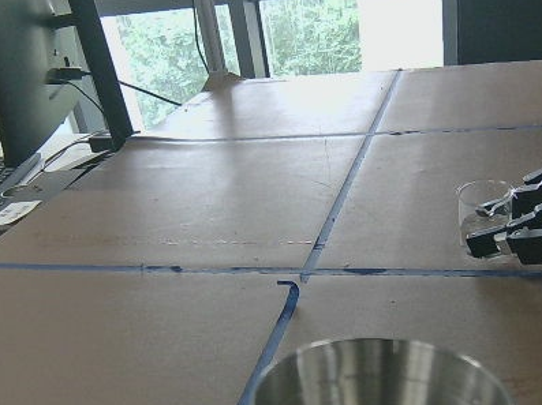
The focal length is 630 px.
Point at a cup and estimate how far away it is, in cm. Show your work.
Location: (481, 213)
Edges: (457, 213), (509, 210)
Span in the image = sqrt((509 - 457)**2 + (213 - 210)**2) = 52 px
Actual span ~ 4.6 cm
Distance from the camera = focal length * actual span / span in the image = 630 * 4.6 / 52 = 55.7 cm
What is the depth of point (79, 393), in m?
0.479
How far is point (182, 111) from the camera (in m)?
1.181
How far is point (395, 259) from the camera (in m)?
0.603
